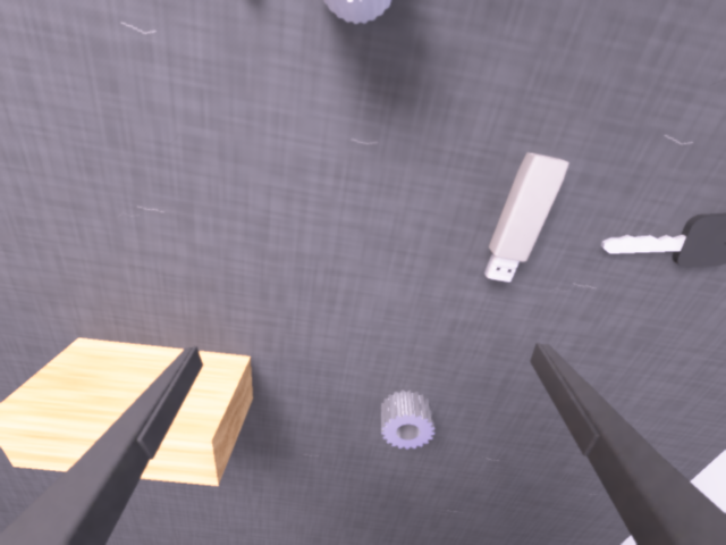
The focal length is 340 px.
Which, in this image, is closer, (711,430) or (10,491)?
(711,430)

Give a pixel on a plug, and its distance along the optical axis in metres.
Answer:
(524,214), 0.117 metres

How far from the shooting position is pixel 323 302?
0.485ft

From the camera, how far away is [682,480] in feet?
0.21

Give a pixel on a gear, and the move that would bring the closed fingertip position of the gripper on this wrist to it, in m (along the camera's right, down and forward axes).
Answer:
(406, 413), offset (0.020, 0.043, 0.058)

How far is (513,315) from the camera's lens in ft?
0.49

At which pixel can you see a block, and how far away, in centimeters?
(106, 388), 13.9 centimeters

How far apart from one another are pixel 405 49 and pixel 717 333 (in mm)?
179

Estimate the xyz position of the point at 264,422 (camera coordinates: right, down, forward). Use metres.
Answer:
(-0.054, 0.083, 0.187)

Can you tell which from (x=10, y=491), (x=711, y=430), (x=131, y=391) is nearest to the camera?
(x=131, y=391)

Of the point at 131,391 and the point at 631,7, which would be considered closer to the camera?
the point at 631,7

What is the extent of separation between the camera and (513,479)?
0.20 metres

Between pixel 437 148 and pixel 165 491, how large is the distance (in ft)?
0.87

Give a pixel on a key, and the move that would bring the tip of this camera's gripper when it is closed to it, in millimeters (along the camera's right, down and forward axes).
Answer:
(686, 246), offset (122, -34, 26)

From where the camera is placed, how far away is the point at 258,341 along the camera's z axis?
15.9 cm

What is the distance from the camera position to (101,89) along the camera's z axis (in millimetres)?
111

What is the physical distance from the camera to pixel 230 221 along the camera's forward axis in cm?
13.1

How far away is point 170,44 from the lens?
0.10 meters

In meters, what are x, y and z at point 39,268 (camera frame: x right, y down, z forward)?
(-0.138, -0.002, 0.144)

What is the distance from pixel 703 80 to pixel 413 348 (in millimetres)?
137

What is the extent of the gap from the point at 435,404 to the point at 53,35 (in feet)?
0.68
